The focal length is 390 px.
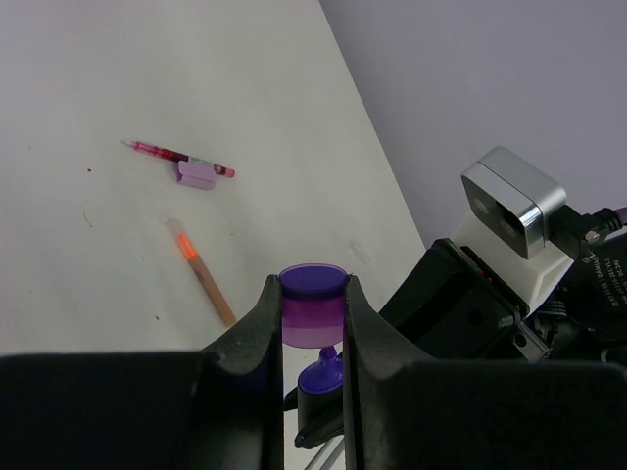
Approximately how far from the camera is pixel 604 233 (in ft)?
0.51

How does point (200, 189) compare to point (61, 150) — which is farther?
point (200, 189)

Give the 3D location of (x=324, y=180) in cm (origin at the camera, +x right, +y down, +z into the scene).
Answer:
(0.8, -8.3, 57.7)

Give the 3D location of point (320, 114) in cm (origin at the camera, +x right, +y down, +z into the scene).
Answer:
(0.2, -20.1, 62.9)

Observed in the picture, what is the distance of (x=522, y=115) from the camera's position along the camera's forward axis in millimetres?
669

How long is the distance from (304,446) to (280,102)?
1.543ft

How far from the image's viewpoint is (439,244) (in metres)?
0.21

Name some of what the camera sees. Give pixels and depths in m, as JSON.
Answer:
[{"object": "purple cap", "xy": [312, 311], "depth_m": 0.137}]

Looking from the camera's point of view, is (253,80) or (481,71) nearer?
(253,80)

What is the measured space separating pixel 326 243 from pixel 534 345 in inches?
14.51

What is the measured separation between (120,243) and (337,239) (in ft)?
0.99

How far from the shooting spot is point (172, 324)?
0.34 metres

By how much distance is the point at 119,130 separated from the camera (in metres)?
0.35

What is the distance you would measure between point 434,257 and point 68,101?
328 millimetres

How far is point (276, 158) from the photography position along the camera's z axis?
51.0 cm

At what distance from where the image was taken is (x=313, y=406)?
19.0 centimetres

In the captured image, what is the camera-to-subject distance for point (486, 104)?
696 mm

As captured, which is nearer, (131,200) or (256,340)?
(256,340)
